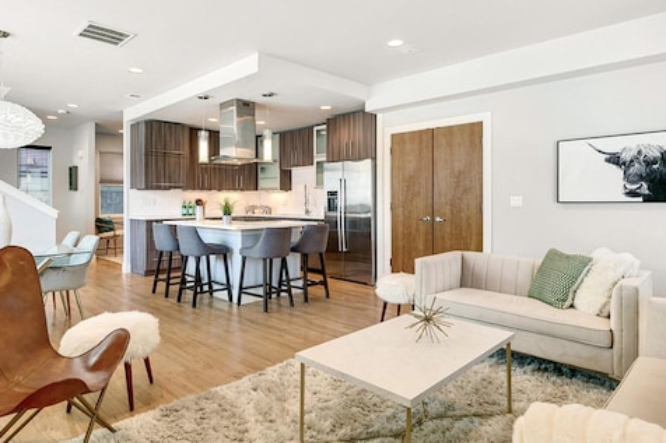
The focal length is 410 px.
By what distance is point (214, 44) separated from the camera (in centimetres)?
385

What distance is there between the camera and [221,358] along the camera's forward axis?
10.3 feet

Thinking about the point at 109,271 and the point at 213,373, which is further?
the point at 109,271

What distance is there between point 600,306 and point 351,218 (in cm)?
368

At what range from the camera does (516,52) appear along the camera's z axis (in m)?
4.26

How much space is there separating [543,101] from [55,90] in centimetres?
612

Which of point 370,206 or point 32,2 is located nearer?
point 32,2

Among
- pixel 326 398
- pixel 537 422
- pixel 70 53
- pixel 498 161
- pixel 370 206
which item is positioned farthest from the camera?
pixel 370 206

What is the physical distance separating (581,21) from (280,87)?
300 centimetres

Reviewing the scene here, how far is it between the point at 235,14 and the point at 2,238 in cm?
264

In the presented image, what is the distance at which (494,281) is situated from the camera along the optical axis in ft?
12.2

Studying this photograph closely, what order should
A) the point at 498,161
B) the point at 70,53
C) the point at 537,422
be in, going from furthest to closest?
the point at 498,161
the point at 70,53
the point at 537,422

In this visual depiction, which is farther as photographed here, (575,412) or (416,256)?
(416,256)

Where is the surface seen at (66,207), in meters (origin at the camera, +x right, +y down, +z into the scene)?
(-5.71, -0.30, 8.42)

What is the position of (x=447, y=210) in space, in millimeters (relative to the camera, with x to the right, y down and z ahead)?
(1388, -150, 5210)

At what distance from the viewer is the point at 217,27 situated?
346cm

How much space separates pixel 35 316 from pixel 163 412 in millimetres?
862

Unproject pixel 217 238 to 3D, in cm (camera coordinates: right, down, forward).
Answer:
(-150, 21, 523)

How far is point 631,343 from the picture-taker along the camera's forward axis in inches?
103

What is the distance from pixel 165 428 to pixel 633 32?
15.2ft

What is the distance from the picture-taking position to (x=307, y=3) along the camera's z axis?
3085mm

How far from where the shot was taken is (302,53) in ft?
13.7

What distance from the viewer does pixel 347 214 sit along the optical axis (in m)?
6.26
